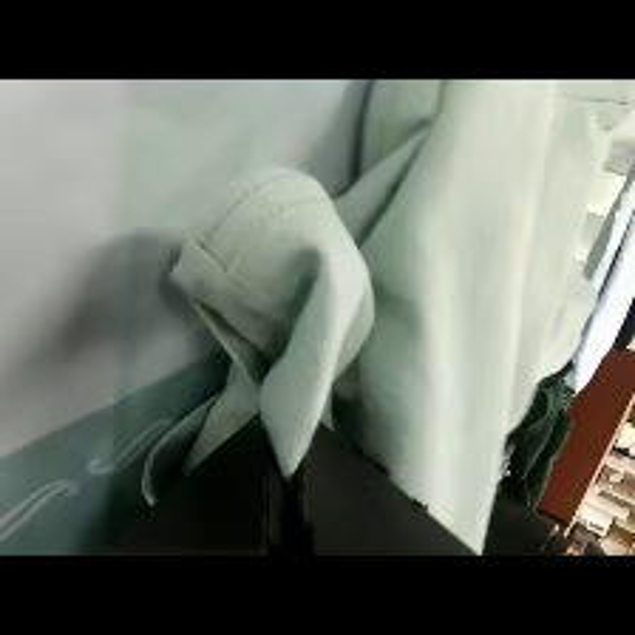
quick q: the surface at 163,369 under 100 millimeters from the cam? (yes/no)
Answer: no
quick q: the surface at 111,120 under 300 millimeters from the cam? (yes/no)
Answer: yes
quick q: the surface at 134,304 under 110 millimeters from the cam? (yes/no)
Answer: no
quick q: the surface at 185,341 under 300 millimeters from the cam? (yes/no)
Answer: yes
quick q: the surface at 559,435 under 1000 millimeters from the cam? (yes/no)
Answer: yes
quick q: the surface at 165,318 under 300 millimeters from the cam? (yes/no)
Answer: yes
